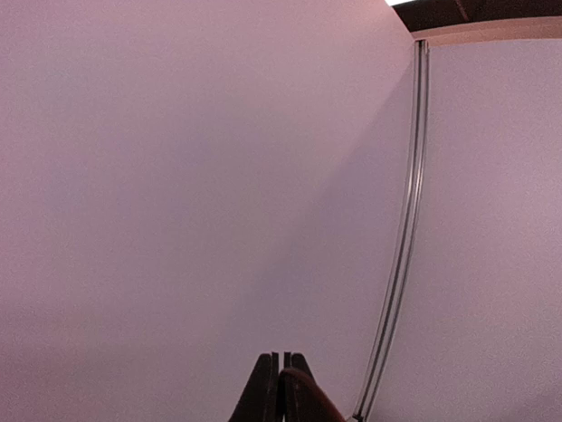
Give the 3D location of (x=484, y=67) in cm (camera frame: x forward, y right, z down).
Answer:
(54.6, 46.4, -32.6)

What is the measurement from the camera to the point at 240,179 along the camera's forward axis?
34.1cm

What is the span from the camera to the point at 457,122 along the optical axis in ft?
1.94

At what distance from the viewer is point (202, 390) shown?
32.9 cm

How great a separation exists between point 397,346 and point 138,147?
0.65 metres

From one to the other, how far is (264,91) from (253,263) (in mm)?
205

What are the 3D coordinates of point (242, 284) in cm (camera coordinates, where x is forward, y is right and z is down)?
(35.8, -4.5, 8.8)

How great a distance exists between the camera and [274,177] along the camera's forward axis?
1.231 ft

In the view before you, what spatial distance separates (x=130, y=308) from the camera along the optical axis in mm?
265

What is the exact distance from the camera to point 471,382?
48.5 centimetres

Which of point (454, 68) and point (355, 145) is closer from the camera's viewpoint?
point (355, 145)

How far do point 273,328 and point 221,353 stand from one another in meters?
0.09

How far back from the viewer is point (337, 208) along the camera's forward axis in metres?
0.47

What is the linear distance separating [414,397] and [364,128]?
1.919 feet

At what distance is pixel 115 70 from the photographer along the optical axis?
231 millimetres

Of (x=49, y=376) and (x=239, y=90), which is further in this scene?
(x=239, y=90)

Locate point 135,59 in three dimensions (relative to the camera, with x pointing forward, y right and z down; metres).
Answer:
(0.241, -0.135, -0.141)

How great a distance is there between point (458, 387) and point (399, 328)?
0.639 ft

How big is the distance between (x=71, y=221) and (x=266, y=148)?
0.23 meters

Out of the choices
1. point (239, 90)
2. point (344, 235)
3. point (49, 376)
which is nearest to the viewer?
point (49, 376)

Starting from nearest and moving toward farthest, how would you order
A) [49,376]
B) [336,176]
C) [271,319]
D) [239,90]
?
[49,376]
[239,90]
[271,319]
[336,176]

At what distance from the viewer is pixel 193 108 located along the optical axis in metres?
0.29
